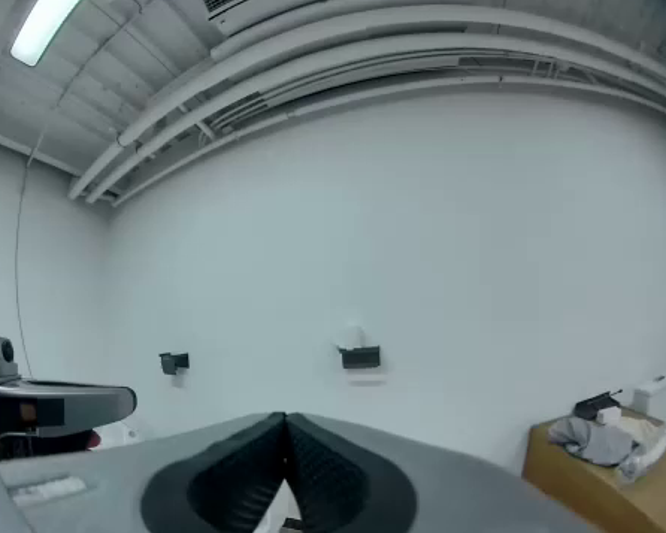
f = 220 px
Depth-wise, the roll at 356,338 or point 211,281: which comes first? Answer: The roll at 356,338
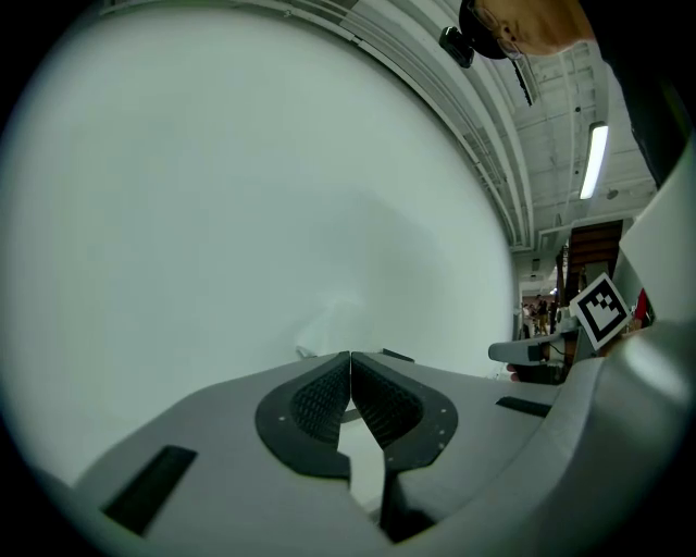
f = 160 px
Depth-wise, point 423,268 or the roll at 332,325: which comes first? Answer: The roll at 332,325
